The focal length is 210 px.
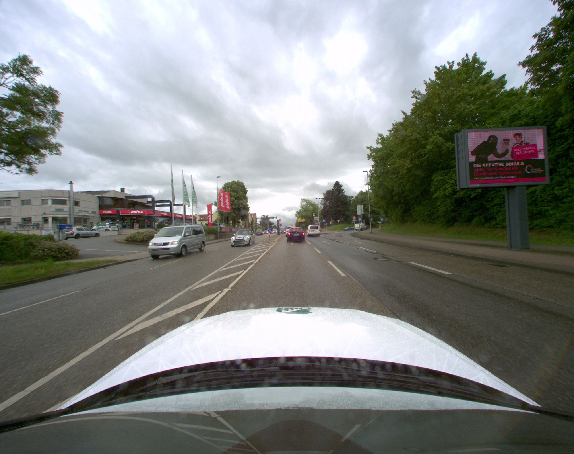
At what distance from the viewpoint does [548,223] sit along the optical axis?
12.9 metres

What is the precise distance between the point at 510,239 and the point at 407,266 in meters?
7.20

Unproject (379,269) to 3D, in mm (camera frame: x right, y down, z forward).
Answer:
(2973, 1464, 7229)

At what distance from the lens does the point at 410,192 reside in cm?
2542

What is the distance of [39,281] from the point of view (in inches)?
309

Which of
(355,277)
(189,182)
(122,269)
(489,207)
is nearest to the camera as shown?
(355,277)

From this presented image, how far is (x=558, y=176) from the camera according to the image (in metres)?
12.3

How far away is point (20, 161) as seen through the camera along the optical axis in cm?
765

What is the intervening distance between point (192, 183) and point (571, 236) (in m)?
34.2

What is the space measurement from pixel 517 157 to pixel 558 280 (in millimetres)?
7649

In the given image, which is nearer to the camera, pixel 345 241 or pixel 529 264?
pixel 529 264

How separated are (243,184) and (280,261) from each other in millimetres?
67675

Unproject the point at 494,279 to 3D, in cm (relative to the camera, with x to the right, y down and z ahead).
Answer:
(540, 141, 570)

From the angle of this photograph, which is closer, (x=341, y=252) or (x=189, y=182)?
(x=341, y=252)

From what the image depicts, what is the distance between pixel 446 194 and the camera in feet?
62.3

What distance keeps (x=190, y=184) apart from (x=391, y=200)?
31452 millimetres

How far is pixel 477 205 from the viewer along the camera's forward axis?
58.5 ft

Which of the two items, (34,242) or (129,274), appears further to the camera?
(34,242)

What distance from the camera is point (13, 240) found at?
12386 millimetres

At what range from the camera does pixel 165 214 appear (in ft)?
163

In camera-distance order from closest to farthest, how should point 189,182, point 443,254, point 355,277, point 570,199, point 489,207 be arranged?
point 355,277, point 443,254, point 570,199, point 489,207, point 189,182

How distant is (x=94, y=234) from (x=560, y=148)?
1707 inches

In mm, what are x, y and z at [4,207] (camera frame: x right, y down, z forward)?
(-47003, -2916, 35297)
